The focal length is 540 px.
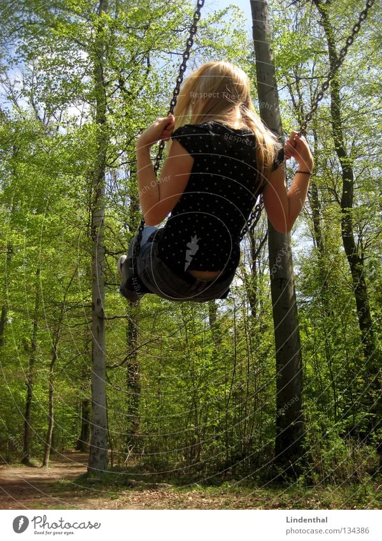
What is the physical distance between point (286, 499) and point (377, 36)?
746cm

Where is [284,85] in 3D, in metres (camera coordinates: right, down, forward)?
(1.85, -3.64, 10.59)

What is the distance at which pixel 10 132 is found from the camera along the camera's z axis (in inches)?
346

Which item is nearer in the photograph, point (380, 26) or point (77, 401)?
point (380, 26)

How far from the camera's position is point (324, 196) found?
36.4 ft

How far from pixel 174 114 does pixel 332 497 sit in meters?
5.42

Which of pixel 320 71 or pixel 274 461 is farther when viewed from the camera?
pixel 320 71

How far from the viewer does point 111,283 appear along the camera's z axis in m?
9.32

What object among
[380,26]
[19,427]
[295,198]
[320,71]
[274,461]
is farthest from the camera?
[19,427]

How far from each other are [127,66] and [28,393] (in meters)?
7.36

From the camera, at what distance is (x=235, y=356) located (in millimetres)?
8008

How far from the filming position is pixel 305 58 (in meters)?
9.56

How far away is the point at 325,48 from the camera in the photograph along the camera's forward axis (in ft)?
35.5

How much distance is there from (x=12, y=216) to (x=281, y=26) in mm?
6304

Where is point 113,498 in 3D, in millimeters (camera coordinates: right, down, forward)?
(-1057, 3088, 7293)

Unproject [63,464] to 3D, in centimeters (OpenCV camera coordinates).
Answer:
(-339, 517, 1438)

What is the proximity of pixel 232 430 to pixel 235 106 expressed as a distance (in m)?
6.81

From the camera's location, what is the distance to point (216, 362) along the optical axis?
28.1ft

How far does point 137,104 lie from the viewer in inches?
337

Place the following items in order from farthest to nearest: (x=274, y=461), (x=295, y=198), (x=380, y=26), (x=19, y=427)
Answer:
(x=19, y=427)
(x=380, y=26)
(x=274, y=461)
(x=295, y=198)

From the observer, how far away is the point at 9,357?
12.4m

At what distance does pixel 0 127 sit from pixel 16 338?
5.27 m
